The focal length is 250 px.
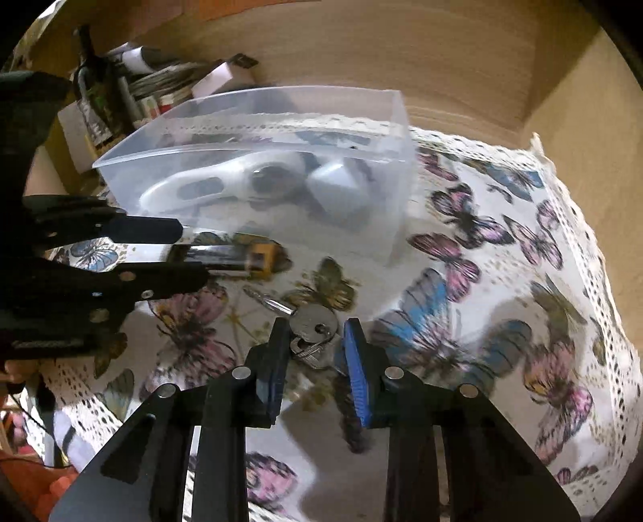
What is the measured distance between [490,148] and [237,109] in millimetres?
326

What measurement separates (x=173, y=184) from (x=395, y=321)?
16.7cm

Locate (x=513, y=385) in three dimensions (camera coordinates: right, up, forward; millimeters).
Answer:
(98, -58, 82)

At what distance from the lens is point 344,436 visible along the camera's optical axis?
93 millimetres

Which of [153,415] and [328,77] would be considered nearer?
[153,415]

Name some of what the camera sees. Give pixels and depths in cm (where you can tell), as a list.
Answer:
- butterfly cloth [482,321]: 12.1 cm
- clear plastic box [249,121]
- dark bottle [89,80]

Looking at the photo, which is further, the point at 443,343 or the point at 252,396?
the point at 443,343

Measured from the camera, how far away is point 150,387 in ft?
0.348

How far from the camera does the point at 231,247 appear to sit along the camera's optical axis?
158mm

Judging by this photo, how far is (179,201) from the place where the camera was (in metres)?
0.160

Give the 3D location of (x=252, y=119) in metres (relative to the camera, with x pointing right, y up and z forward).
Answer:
(-0.082, 0.193, 0.277)

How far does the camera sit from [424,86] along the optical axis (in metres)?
0.260

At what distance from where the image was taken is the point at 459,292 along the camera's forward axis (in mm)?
136

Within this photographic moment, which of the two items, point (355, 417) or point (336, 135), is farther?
point (336, 135)

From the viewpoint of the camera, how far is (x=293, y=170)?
11.7cm

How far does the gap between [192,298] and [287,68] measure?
1.171ft

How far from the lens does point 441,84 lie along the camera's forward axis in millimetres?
249

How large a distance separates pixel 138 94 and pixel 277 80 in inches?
8.81
